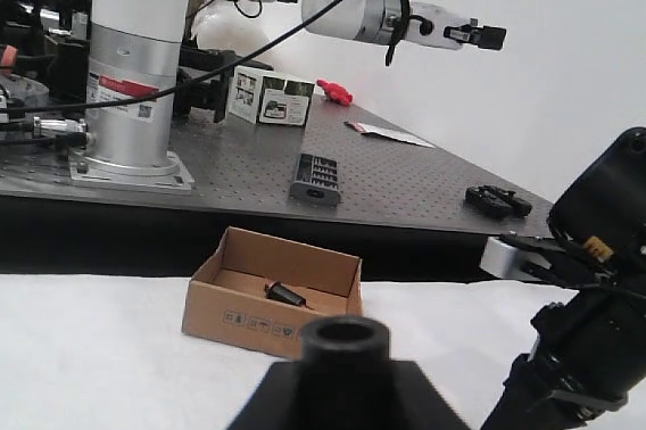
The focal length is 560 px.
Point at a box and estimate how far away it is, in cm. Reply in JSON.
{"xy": [264, 96], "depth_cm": 111.4}
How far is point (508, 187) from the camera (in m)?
1.150
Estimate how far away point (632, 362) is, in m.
0.324
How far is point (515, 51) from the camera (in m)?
1.201
